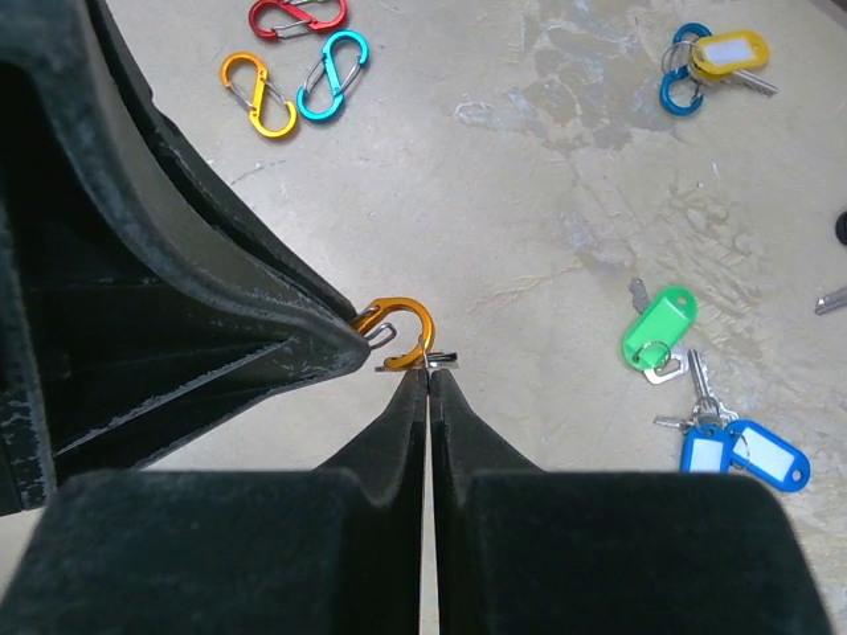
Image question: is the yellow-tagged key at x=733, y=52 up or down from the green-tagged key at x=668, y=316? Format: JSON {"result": "up"}
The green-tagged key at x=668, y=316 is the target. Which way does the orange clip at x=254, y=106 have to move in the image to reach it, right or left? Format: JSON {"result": "right"}
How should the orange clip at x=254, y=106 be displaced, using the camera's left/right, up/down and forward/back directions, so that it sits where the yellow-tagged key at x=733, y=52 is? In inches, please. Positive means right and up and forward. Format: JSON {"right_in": 9.7, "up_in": 1.2, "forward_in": 0.1}
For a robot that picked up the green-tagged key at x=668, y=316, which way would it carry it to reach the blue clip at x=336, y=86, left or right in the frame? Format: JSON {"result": "left"}
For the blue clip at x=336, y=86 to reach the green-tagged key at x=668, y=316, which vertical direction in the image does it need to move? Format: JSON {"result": "down"}
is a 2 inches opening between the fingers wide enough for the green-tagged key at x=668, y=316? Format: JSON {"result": true}
